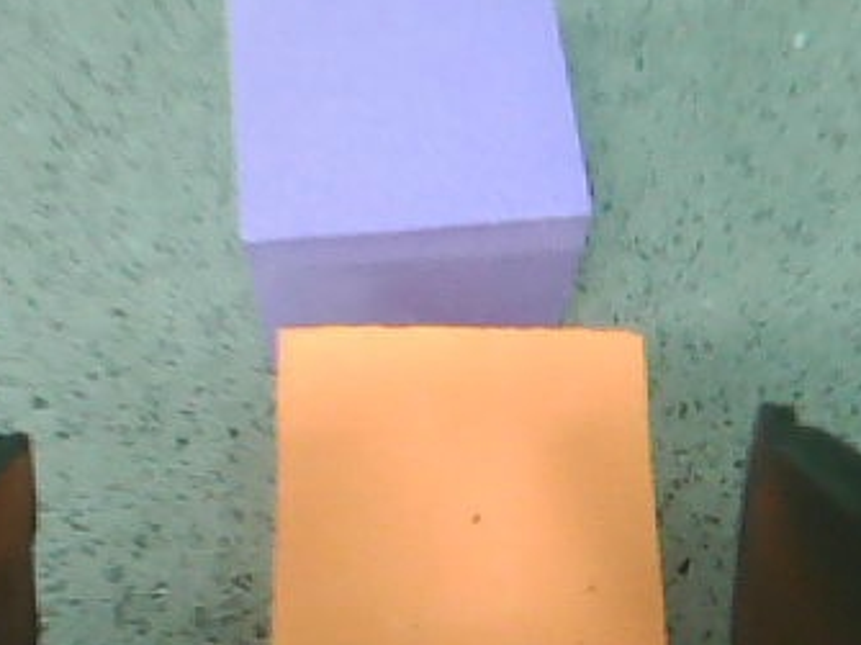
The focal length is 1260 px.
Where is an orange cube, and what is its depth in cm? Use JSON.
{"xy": [466, 522], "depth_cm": 19.1}
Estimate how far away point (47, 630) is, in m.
0.241
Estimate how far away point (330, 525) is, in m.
0.192
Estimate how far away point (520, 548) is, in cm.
18.9
